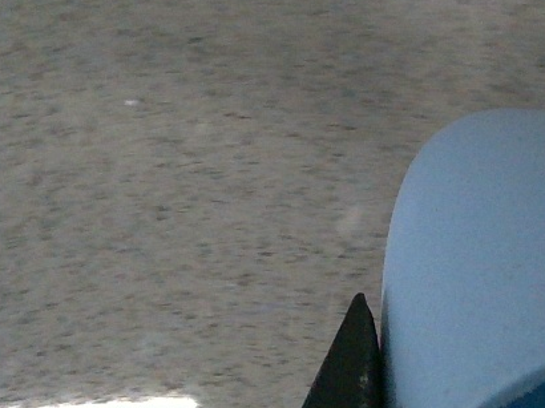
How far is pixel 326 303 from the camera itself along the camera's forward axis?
22.5 centimetres

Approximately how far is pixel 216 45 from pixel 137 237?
85mm

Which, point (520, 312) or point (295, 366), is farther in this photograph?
point (295, 366)

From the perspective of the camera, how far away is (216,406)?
0.23 meters

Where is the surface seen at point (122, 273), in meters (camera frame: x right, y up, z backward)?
(-0.062, -0.029, -0.229)

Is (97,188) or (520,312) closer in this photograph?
(520,312)

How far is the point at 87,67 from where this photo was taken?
0.22 m

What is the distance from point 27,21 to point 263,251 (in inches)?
5.23

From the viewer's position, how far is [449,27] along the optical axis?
21.3cm

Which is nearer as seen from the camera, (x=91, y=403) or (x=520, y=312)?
(x=520, y=312)

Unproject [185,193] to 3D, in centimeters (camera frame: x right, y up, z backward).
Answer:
(-3.6, 0.4, -22.4)

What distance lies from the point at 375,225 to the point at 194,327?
0.09 metres

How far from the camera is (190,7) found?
218 mm

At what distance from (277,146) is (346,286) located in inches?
2.58

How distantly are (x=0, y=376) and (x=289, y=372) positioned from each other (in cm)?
12.3

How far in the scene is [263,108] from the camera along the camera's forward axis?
0.22 m

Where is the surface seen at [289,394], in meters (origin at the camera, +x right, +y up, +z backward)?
(0.007, -0.082, -0.229)

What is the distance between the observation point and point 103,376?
9.20 inches

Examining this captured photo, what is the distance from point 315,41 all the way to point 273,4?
0.02 m

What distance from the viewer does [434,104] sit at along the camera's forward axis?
216mm

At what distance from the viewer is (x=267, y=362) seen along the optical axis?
0.750 feet
